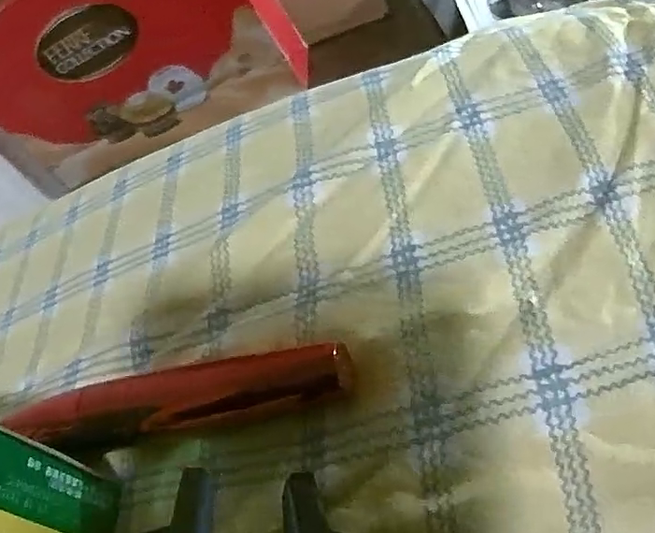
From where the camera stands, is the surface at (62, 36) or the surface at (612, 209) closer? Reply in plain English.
The surface at (612, 209), I think.
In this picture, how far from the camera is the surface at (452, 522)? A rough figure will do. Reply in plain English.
The depth is 11 cm.
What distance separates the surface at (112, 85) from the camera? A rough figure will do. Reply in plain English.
Somewhere near 53 cm.
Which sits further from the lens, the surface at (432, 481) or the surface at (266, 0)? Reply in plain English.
The surface at (266, 0) is further away.
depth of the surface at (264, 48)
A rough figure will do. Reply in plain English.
51 cm, roughly.
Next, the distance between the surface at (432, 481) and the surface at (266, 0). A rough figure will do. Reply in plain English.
About 51 cm, straight-line.
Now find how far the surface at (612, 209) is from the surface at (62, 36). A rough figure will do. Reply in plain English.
52 cm
